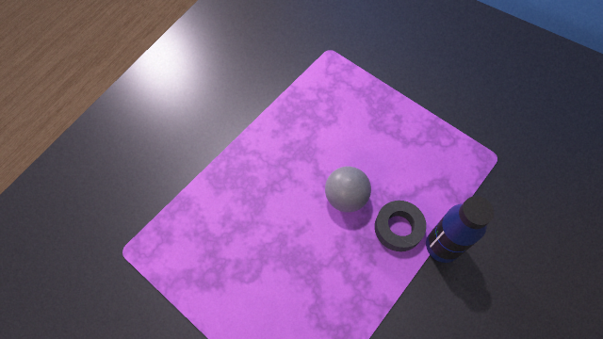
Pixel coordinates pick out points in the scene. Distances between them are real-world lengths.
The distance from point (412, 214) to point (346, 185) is 9.3 cm.
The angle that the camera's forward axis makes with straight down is 26°.
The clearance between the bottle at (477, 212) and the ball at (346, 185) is 8.3 cm.
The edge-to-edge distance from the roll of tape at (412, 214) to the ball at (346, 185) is 1.8 cm.
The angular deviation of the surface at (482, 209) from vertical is 90°.
